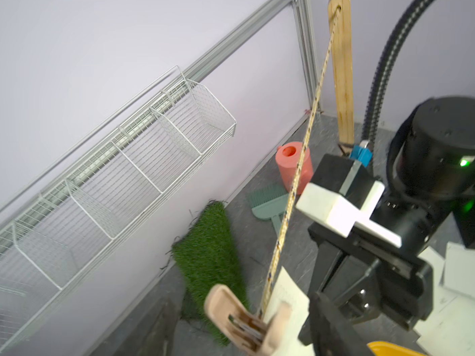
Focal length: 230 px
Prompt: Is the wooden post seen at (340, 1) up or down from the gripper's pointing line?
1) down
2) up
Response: 2

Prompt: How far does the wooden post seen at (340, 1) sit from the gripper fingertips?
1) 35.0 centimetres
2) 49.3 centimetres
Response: 1

